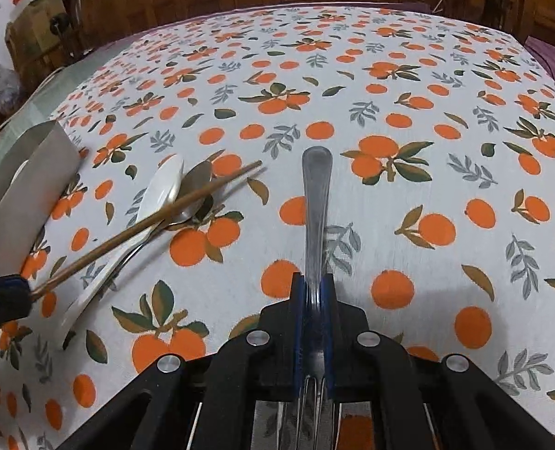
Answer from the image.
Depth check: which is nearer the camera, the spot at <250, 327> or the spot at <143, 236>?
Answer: The spot at <250, 327>
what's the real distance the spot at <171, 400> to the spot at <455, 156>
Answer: Approximately 0.205 m
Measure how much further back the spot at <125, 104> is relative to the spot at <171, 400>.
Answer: Approximately 0.248 m
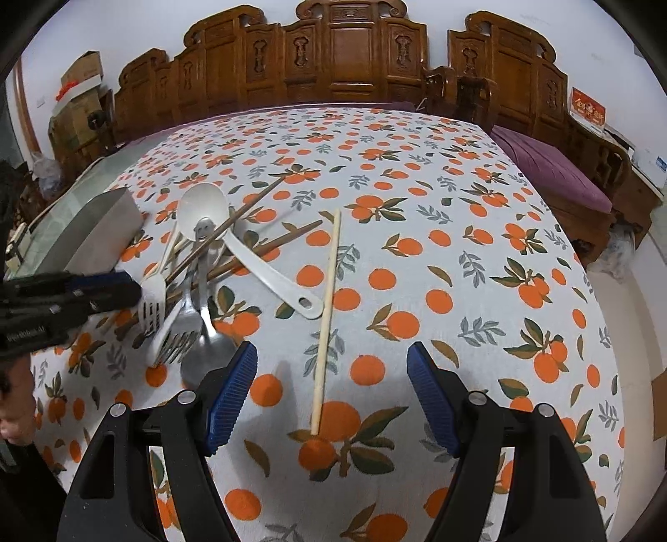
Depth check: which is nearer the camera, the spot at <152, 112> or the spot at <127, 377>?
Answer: The spot at <127, 377>
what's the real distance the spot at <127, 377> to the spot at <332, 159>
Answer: Approximately 0.342 m
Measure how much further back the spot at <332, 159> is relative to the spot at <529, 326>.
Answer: Approximately 0.169 m
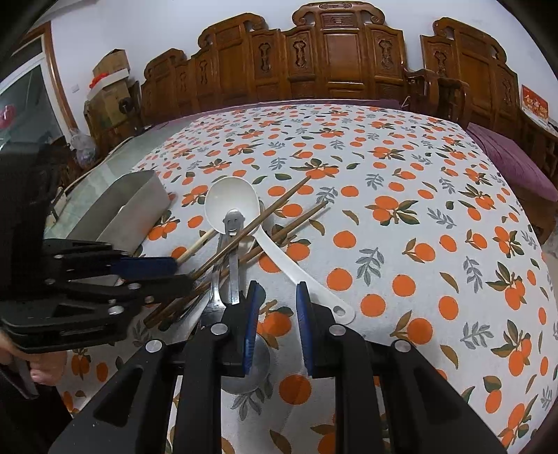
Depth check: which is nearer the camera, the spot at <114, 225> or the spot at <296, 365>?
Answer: The spot at <296, 365>
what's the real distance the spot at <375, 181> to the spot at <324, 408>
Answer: Approximately 0.245 m
